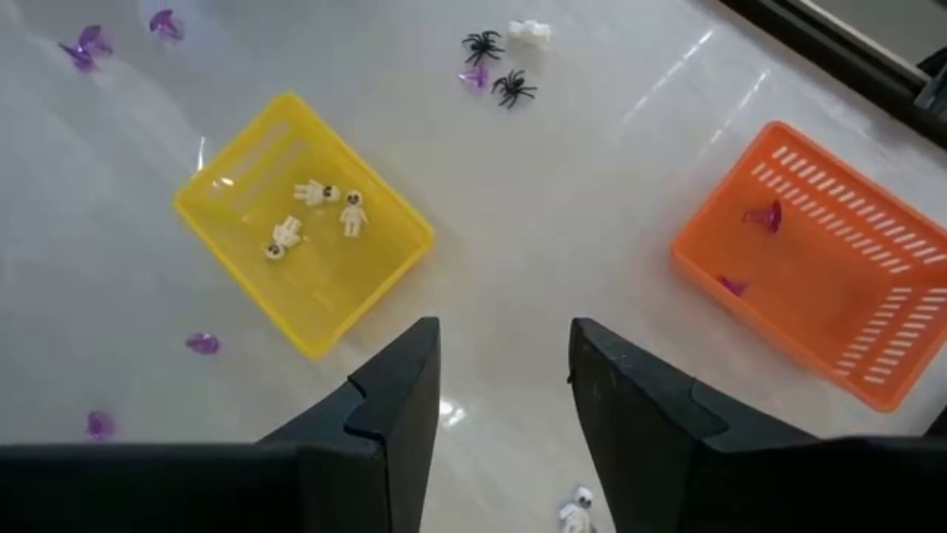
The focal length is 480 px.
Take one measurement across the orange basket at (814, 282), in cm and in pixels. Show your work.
True size: about 11.2 cm
Opposite edges: (774, 341), (879, 187)
Size in pixels = sqrt((879 - 774)^2 + (341 - 187)^2) = 186 px
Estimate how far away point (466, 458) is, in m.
0.335
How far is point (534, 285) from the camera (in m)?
0.352
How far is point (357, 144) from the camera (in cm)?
38.1
